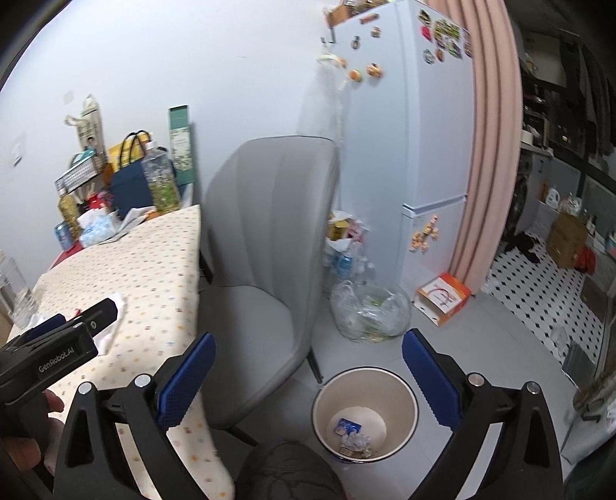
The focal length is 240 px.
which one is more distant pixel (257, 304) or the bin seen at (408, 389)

pixel (257, 304)

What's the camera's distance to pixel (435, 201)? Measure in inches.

approx. 33.9 in

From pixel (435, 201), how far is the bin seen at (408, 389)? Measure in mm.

approx. 746 mm

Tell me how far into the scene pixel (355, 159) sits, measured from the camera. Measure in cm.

approx. 101.4 cm

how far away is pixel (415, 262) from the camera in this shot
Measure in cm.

approx. 100.6 cm

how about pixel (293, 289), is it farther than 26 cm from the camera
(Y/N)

Y

